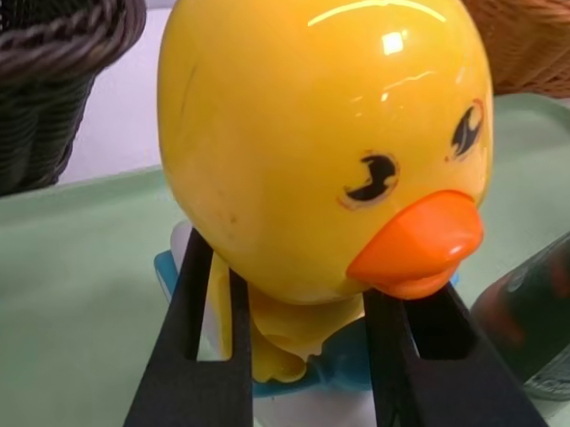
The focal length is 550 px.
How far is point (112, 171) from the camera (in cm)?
27.0
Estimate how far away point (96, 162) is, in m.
0.273
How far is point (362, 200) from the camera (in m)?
0.088
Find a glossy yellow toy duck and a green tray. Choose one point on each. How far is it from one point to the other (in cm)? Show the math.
Glossy yellow toy duck: pixel (326, 116), depth ~ 8.2 cm
Green tray: pixel (38, 289), depth ~ 21.4 cm
Difference in the image plane ~ 10.6 cm
Depth difference = 21.4 - 8.2 = 13.2 cm
Total distance = sqrt(difference in the image plane**2 + depth difference**2) = sqrt(10.6**2 + 13.2**2) = 16.9 cm
